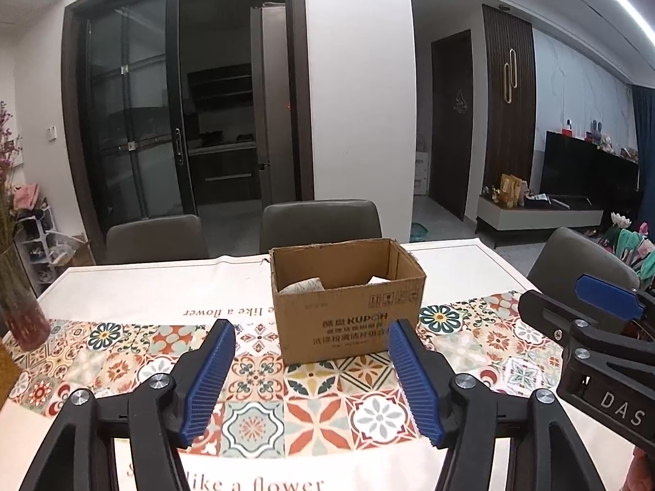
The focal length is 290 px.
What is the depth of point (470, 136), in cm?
252.5
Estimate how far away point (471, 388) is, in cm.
7.5
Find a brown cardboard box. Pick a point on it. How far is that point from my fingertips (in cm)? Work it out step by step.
Where the fingertips would meet: pixel (311, 325), depth ≈ 13.1 cm
Brown cardboard box: pixel (345, 319), depth ≈ 42.6 cm
Ahead = object depth − fingertip depth = 42.6 − 13.1 = 29.5 cm
Right of the fingertips ≈ 5.0 cm
Down from the fingertips ≈ 7.0 cm
Distance = √(ahead² + right² + down²) = √(29.5² + 5.0² + 7.0²) = 30.7 cm
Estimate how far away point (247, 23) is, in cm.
265.4
